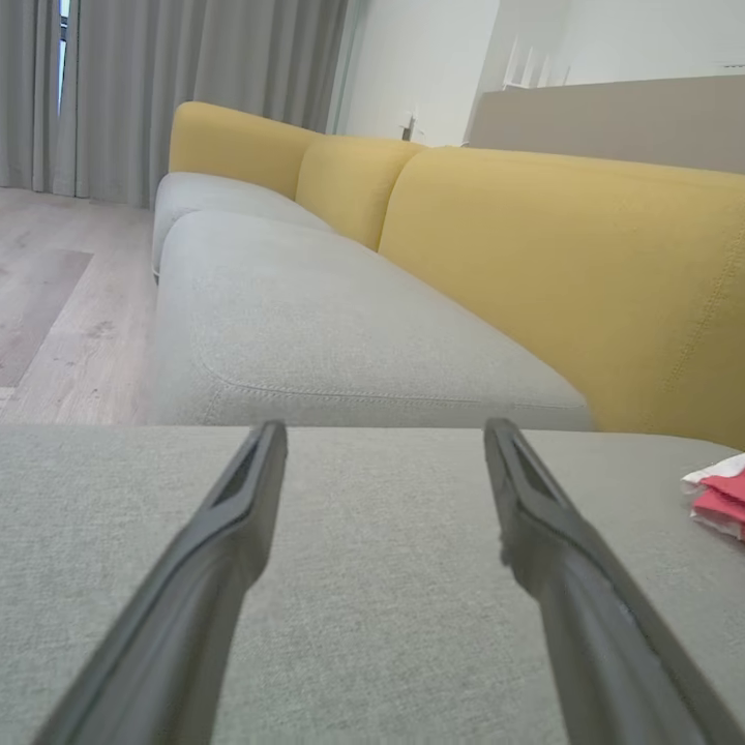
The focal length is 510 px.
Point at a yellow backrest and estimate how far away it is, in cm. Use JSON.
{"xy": [659, 272], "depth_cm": 69.9}
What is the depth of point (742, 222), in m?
0.632
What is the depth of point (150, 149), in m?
3.040
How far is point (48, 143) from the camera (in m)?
2.829
